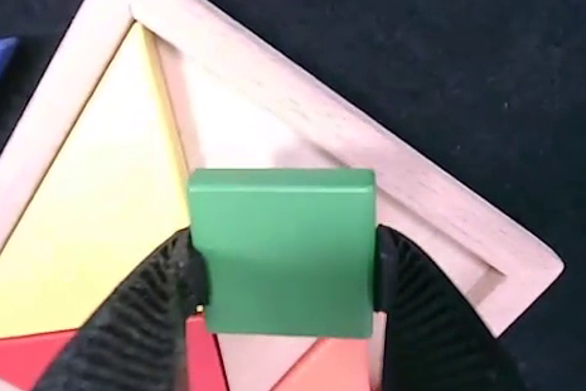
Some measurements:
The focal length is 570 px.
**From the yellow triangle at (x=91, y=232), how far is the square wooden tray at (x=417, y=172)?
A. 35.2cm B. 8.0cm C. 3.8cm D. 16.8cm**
B

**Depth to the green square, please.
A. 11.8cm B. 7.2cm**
A

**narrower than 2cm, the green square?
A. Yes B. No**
B

